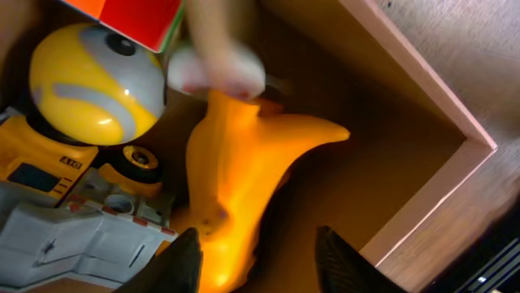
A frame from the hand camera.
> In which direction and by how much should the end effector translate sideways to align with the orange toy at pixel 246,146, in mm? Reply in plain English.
Seen from the wrist camera, the orange toy at pixel 246,146 is offset from the fingertips by 6 mm to the left.
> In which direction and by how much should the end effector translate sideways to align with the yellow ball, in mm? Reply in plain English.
Seen from the wrist camera, the yellow ball is offset from the fingertips by 67 mm to the left.
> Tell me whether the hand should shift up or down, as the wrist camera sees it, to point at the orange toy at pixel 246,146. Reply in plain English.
To line up on the orange toy at pixel 246,146, the camera view shows the gripper should go up.
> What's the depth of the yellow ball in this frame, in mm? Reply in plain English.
Seen from the camera, the yellow ball lies at a depth of 108 mm.
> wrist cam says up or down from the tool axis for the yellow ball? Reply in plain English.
In this camera frame, the fingers aim at the yellow ball once they move up.
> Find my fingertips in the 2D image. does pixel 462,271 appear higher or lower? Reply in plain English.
Pixel 462,271 is lower in the 2D image.
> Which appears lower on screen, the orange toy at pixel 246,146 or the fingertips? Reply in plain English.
The fingertips are lower in the picture.
